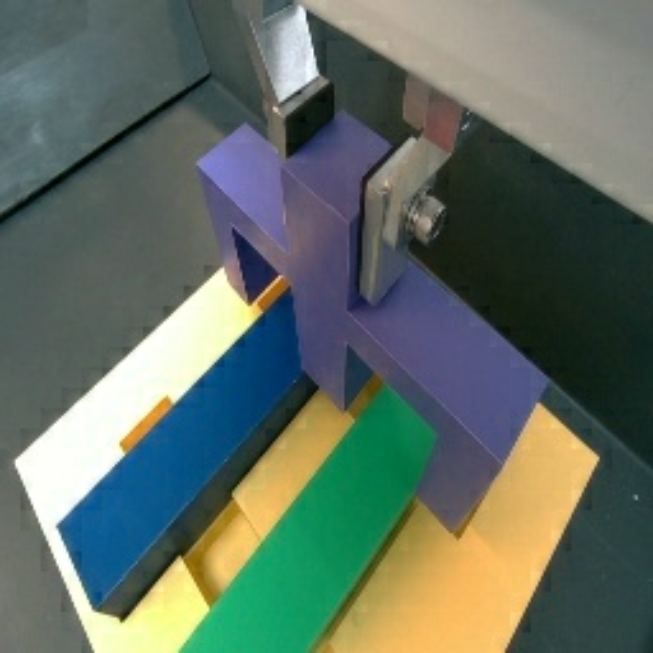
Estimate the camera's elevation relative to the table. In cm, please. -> The camera is at 26.6 cm.
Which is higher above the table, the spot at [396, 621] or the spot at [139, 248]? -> The spot at [396, 621] is higher.
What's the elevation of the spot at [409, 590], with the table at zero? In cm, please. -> Its height is 5.3 cm.
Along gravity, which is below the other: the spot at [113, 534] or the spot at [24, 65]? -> The spot at [24, 65] is lower.
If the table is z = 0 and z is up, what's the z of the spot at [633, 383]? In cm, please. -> It's 3.4 cm up.
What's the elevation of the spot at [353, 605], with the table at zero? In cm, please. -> It's 5.4 cm up.
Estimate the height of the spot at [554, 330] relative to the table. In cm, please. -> It's 2.7 cm up.
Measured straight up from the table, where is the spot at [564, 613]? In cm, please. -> Its height is 0.0 cm.
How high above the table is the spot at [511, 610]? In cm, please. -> Its height is 5.4 cm.
